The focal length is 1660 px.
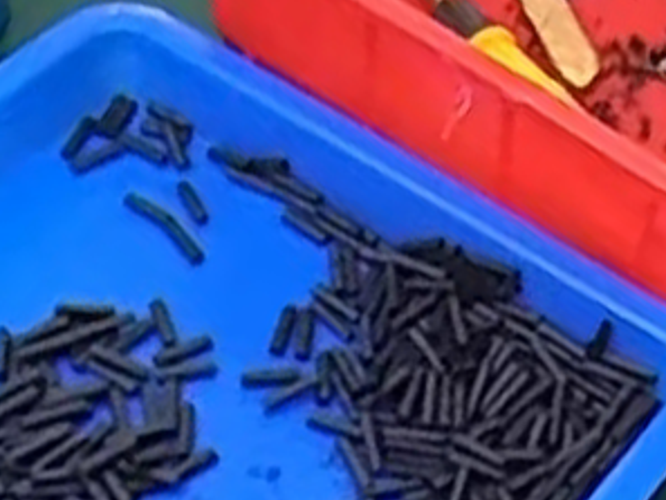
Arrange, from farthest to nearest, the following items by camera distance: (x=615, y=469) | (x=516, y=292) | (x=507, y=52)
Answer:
(x=507, y=52)
(x=516, y=292)
(x=615, y=469)

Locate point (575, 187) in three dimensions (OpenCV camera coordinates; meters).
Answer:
(0.063, -0.016, 0.427)

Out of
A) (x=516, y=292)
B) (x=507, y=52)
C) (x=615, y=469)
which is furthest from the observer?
(x=507, y=52)

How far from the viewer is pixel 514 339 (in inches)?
16.85

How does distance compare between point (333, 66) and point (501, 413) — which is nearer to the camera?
point (501, 413)

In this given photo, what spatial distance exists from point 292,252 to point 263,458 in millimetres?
67

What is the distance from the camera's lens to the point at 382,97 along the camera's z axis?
1.530 ft

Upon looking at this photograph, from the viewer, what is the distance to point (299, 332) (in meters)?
0.44

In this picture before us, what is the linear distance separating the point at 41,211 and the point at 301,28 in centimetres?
8.8

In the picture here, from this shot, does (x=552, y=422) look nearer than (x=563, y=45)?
Yes

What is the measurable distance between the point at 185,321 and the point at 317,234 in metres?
0.05

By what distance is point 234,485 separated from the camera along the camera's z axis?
412 mm

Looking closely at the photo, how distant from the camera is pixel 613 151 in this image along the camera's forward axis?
409 millimetres

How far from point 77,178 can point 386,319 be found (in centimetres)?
10.2

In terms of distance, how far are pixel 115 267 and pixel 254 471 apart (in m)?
0.07

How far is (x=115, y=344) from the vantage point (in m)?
0.43

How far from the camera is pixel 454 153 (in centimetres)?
45.1

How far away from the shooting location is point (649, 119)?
0.49 m

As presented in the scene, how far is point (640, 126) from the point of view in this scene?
488 mm

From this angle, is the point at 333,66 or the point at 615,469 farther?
the point at 333,66

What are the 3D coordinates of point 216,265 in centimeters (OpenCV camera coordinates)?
(-3.1, 0.4, 45.6)

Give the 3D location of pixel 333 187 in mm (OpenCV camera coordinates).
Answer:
(0, -17, 463)

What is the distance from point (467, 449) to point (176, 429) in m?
0.07
